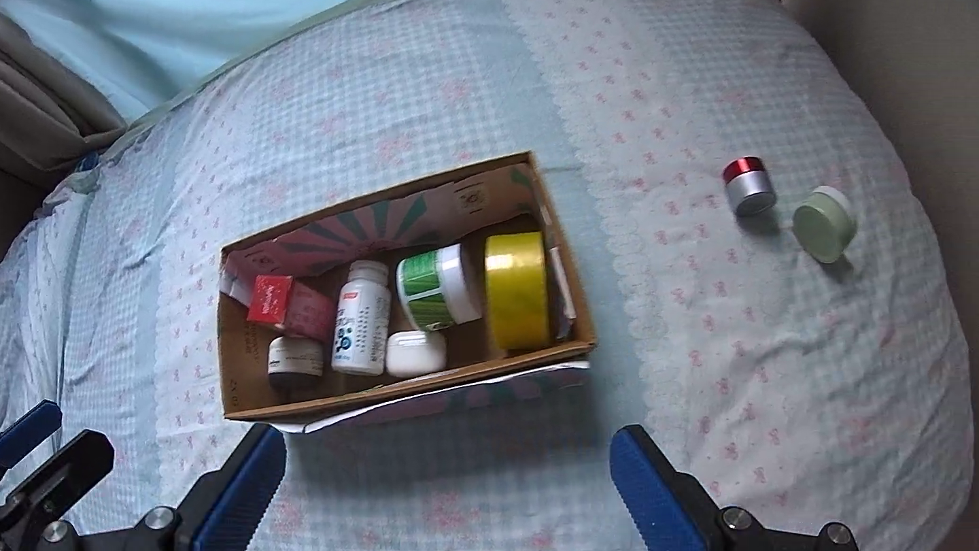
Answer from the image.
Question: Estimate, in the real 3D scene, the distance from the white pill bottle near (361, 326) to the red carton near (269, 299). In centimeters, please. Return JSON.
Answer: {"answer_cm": 8.7}

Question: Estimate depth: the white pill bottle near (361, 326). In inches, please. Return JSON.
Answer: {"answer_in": 14.7}

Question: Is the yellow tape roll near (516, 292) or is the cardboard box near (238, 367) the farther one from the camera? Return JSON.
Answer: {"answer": "cardboard box"}

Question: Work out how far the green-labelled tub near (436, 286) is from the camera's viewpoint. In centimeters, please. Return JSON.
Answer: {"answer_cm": 34.1}

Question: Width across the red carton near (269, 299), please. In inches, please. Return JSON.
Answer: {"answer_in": 1.8}

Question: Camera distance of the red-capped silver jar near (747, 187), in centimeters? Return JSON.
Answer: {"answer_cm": 30.7}

